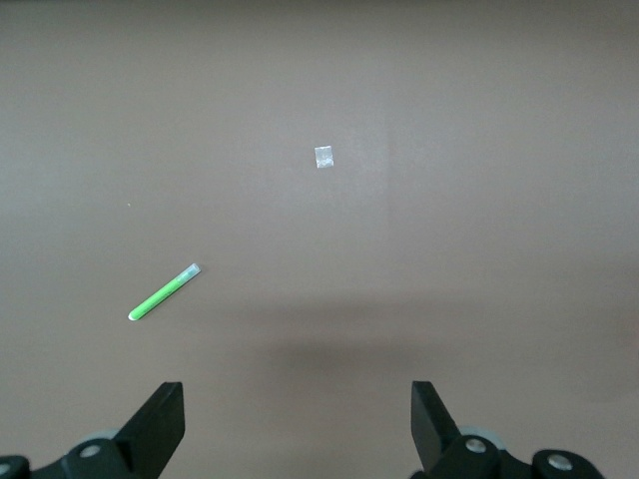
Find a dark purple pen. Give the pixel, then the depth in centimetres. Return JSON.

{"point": null, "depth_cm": null}

Where in the image do you see the green pen, and how far from the camera (in centimetres)? Return JSON.

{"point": [165, 292], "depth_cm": 57}

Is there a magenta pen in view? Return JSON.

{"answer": false}

